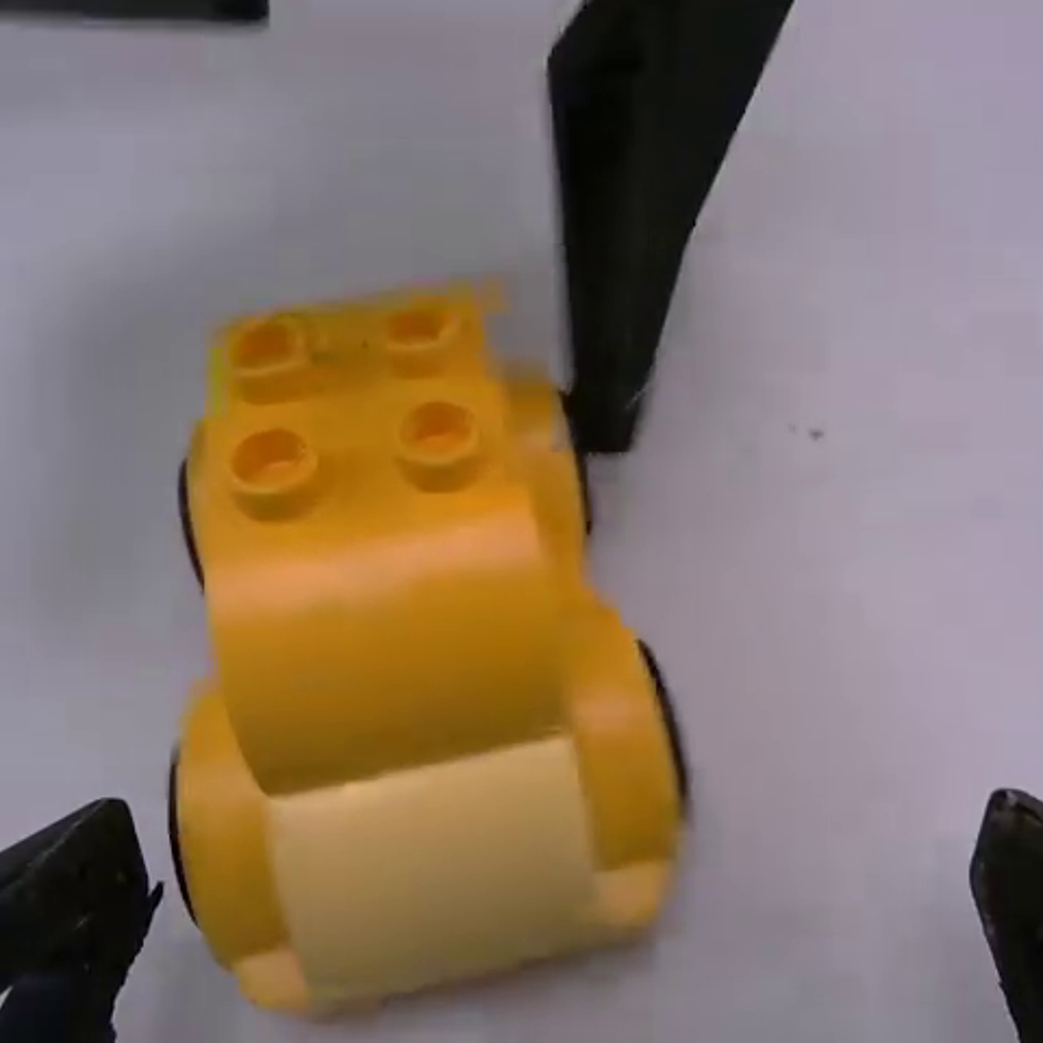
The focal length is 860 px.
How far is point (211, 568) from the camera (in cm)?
8.2
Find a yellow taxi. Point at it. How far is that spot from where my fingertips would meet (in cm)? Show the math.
Where the fingertips would meet: pixel (560, 844), depth ≈ 9.5 cm
Yellow taxi: pixel (403, 674), depth ≈ 8.2 cm
Ahead = object depth − fingertip depth = 8.2 − 9.5 = -1.3 cm
Right of the fingertips ≈ -1.5 cm
Down from the fingertips ≈ -2.1 cm
Total distance = √(ahead² + right² + down²) = √((-1.3)² + (-1.5)² + (-2.1)²) = 2.9 cm
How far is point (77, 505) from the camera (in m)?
0.159
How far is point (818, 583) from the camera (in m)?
0.144
